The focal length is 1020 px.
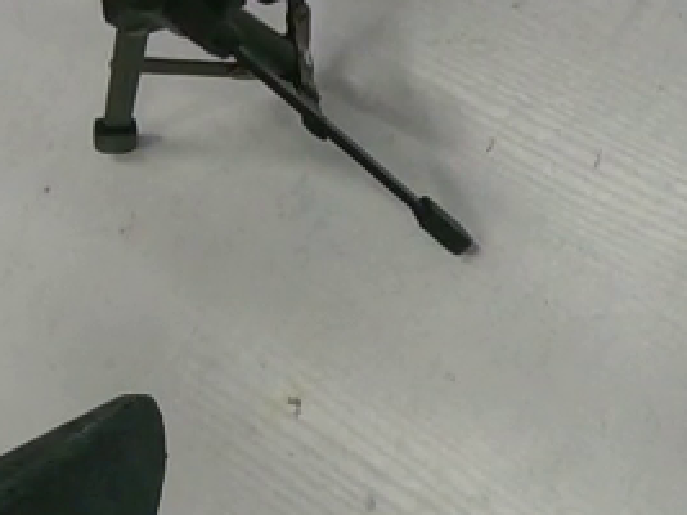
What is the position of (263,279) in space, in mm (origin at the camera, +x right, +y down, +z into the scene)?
(-29, 8, 386)

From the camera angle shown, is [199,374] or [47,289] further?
[47,289]

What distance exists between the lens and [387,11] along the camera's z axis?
37.9 centimetres

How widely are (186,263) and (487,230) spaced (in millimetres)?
121

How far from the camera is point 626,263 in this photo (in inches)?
12.88

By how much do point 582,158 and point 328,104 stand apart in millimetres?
100

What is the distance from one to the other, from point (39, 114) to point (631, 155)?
9.76 inches

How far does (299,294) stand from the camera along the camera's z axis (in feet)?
1.24

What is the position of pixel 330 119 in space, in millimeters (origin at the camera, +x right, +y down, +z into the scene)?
(-4, -51, 382)

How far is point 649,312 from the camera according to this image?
0.32 metres

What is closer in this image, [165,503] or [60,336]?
[165,503]

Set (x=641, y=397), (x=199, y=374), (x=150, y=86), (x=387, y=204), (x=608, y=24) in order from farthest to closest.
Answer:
1. (x=150, y=86)
2. (x=199, y=374)
3. (x=387, y=204)
4. (x=608, y=24)
5. (x=641, y=397)

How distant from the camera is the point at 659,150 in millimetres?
328

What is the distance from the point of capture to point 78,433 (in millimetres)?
129

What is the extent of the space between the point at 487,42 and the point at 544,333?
0.347ft

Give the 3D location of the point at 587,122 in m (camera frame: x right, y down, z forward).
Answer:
(0.083, -0.046, 0.340)

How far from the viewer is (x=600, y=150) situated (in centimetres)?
33.6

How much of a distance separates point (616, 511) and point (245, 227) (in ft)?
0.56

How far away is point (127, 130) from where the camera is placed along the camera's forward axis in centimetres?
40.3

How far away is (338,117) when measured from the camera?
15.03 inches

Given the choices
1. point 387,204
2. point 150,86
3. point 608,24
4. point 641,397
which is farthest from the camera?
point 150,86

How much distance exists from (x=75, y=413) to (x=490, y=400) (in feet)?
0.56

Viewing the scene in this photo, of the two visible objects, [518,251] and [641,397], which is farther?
[518,251]
